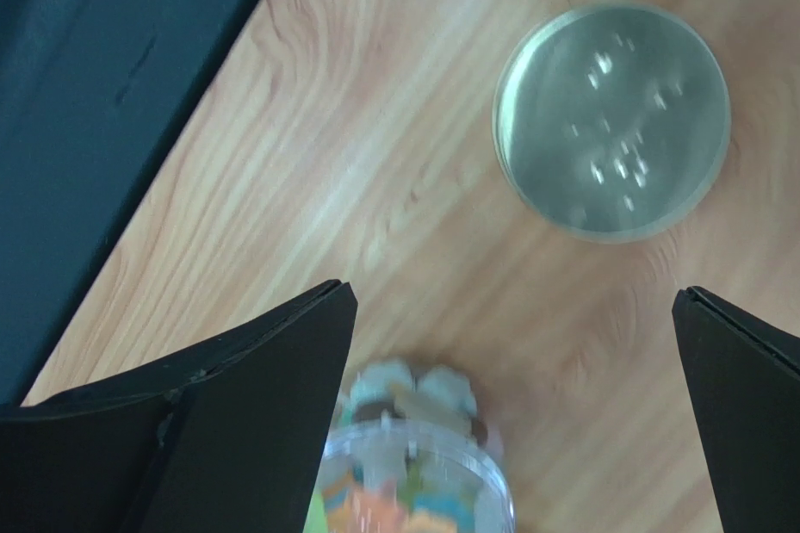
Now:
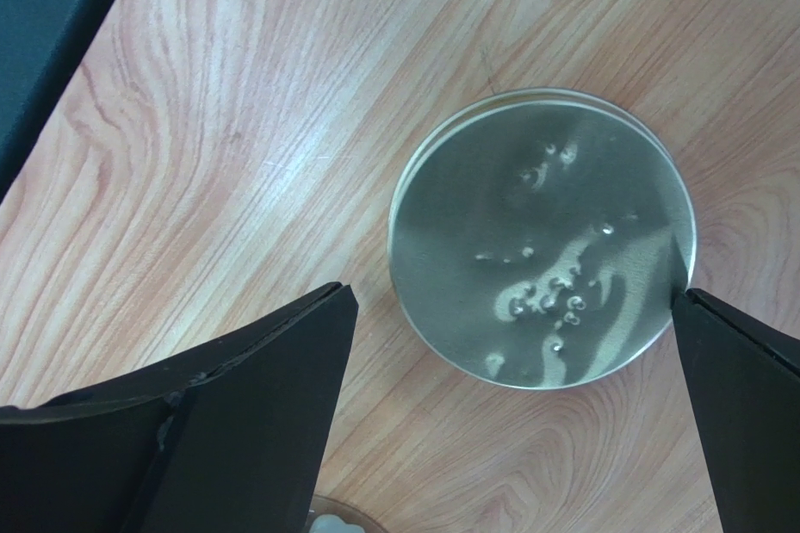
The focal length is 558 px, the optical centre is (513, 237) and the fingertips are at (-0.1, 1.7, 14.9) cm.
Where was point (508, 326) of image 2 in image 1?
[588, 183]
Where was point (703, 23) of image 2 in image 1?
out of view
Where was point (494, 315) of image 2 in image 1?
[577, 175]
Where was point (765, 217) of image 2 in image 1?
[777, 97]
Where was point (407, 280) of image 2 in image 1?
[513, 147]
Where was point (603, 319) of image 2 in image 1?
[660, 174]
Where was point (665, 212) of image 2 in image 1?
[705, 89]
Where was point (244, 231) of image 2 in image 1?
[380, 123]
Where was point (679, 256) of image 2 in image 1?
[717, 124]
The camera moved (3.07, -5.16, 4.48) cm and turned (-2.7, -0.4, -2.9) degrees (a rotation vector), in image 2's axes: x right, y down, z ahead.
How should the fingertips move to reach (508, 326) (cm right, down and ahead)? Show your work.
In image 1: (588, 183)
Lens distortion: small
Corrected for the turn = (588, 183) rotated by (2.7, 0.4, 2.9) degrees = (596, 160)
Disparity in y = 160 − 326 = -166 px
Pixels from centre = 160 − 237 = -77 px
Depth = (focal length × move down − pixels from centre × move ahead) / disparity = (558 × (-5.16) − (-77) × 4.48) / (-166) = (-2879.28 − (-344.96)) / (-166) = -2534.32 / (-166) = 15.3 cm
Right of the camera = (x − centre x) × depth / focal length = (508 − 513) × 15.3 / 558 = -0.1 cm
Down from the camera = (y − centre y) × depth / focal length = (326 − 237) × 15.3 / 558 = 2.4 cm
From the fingertips = (right, down, depth) − fingertips = (-0.1, 2.4, 15.3) − (-0.1, 1.7, 14.9) = (0.0, 0.7, 0.4) cm
Between the fingers? yes
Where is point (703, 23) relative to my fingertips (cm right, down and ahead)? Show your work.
In image 1: out of view, so can't triangulate
Depth by eye ≈ 14.1 cm
Right of the camera = (x − centre x) × depth / focal length = (703 − 513) × 14.1 / 558 = 4.8 cm
Down from the camera = (y − centre y) × depth / focal length = (23 − 237) × 14.1 / 558 = -5.4 cm
From the fingertips = (right, down, depth) − fingertips = (4.8, -5.4, 14.1) − (-0.1, 1.7, 14.9) = (4.9, -7.1, -0.8) cm
Between the fingers? no
